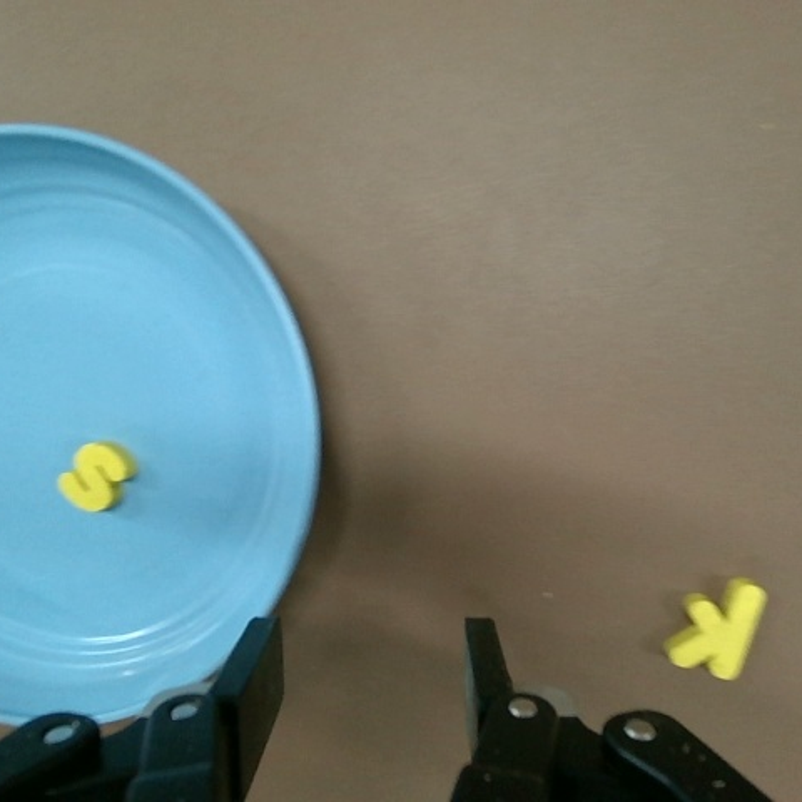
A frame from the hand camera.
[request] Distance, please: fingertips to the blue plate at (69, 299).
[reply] Looks like 161 mm.
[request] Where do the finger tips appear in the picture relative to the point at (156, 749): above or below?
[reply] In the picture, the finger tips are above the point at (156, 749).
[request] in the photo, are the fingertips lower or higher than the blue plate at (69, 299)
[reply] In the photo, the fingertips appear lower than the blue plate at (69, 299).
